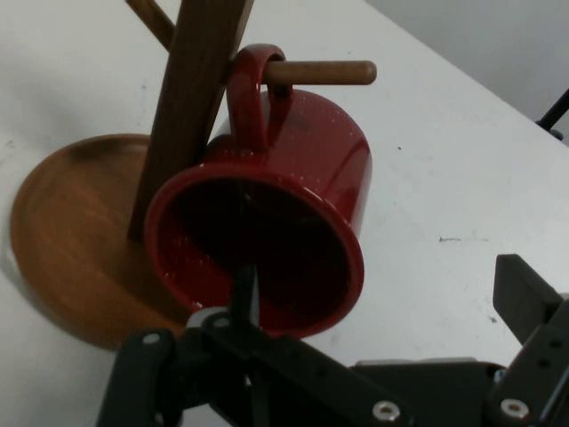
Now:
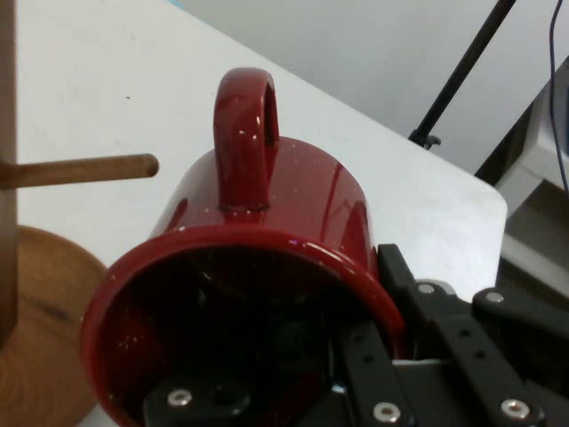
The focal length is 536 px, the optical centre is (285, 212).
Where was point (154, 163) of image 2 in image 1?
[374, 70]
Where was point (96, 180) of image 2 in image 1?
[315, 82]
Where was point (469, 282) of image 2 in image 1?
out of view
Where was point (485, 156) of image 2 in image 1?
out of view
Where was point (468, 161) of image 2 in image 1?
out of view
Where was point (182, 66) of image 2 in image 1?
[319, 24]
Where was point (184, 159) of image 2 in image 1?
hidden
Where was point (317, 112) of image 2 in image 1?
[446, 85]
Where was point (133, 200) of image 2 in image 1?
hidden
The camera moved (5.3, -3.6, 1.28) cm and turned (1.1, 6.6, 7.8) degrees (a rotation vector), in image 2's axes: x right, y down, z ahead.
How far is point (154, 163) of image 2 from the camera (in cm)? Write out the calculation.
In image 1: (374, 70)
Lens distortion: small
Without the rotation = (374, 70) rotated by (-1.1, -6.6, -7.8) degrees = (292, 76)
Disparity in x = 292 - 154 = 138 px
Pixels from centre = 292 - 285 = 7 px
Depth = (focal length * move right - pixels from centre * move ahead) / disparity = (536 * 5.3 - 7 * 1.28) / 138 = (2840.8 - 8.96) / 138 = 2831.84 / 138 = 20.5 cm
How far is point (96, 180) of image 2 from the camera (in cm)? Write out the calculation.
In image 1: (315, 82)
Lens distortion: small
Without the rotation = (315, 82) rotated by (-1.1, -6.6, -7.8) degrees = (236, 94)
Disparity in x = 236 - 96 = 140 px
Pixels from centre = 236 - 285 = -49 px
Depth = (focal length * move right - pixels from centre * move ahead) / disparity = (536 * 5.3 - (-49) * 1.28) / 140 = (2840.8 - (-62.72)) / 140 = 2903.52 / 140 = 20.7 cm
